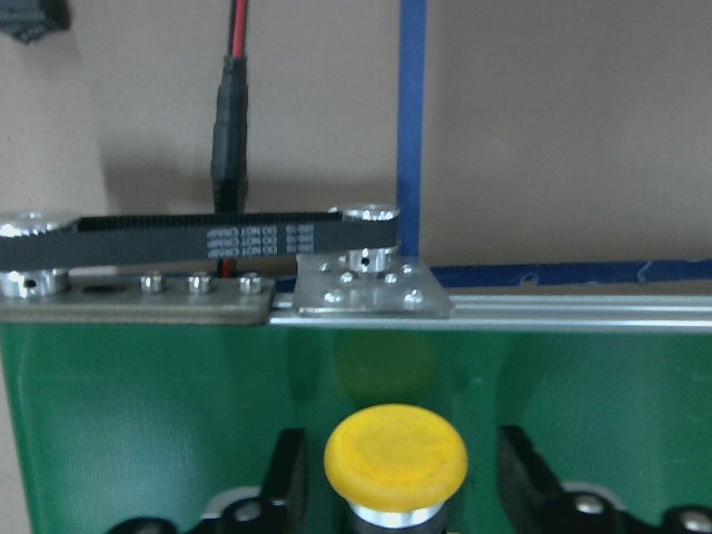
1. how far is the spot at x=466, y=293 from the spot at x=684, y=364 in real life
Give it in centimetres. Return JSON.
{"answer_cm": 8.7}
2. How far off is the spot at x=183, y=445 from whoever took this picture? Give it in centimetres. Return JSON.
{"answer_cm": 15.6}
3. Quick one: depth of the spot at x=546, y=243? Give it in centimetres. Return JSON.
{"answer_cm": 22.2}
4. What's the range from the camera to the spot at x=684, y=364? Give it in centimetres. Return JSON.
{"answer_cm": 15.8}
